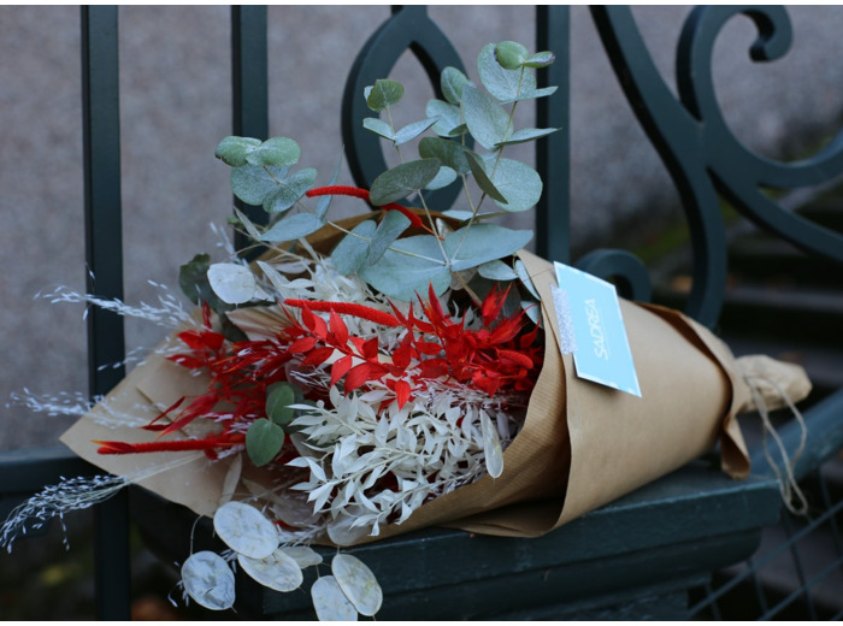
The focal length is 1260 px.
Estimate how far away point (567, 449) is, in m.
0.740
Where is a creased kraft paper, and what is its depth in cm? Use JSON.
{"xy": [549, 444], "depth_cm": 72.4}
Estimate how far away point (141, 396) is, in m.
0.778
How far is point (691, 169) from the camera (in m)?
0.950
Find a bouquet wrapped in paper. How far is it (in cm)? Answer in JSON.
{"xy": [398, 367], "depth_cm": 68.2}
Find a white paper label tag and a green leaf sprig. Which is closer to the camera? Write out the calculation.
White paper label tag: at (594, 330), depth: about 76.8 cm
Green leaf sprig: at (414, 178), depth: about 68.5 cm
Comparison: 68.5 < 76.8
Answer: green leaf sprig
